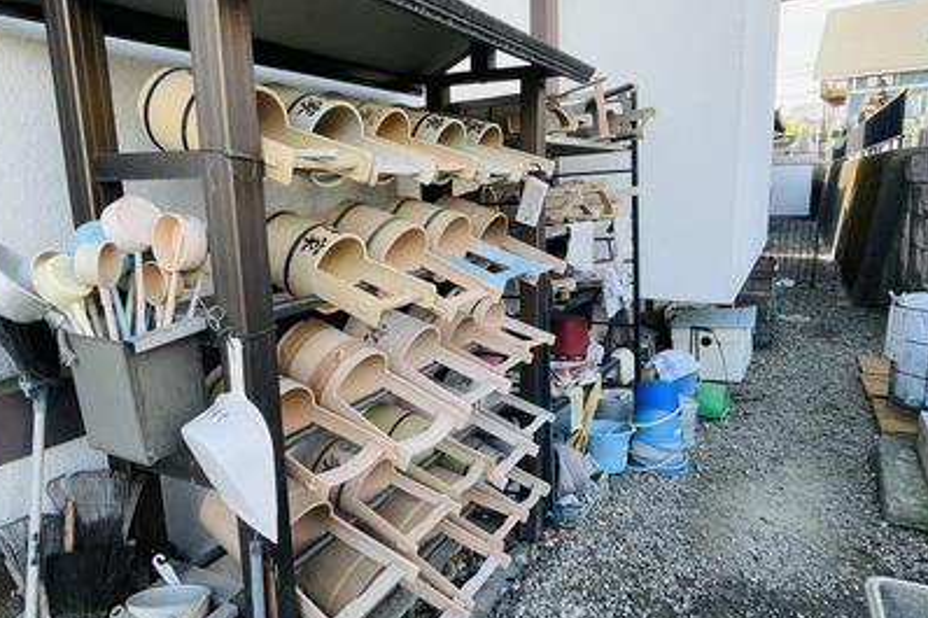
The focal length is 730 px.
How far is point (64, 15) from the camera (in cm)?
123.8
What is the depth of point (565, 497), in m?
2.502
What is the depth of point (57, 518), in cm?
129.3
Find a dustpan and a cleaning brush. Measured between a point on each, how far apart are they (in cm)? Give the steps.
Dustpan: pixel (236, 451), depth ≈ 109.6 cm
Cleaning brush: pixel (36, 388), depth ≈ 124.6 cm
Difference across the image ≈ 39.8 cm
Depth difference = 124.6 - 109.6 = 15.0 cm
Total distance = √(difference across the image² + depth difference²) = √(39.8² + 15.0²) = 42.5 cm
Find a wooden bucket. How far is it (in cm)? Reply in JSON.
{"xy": [336, 269], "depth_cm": 146.1}
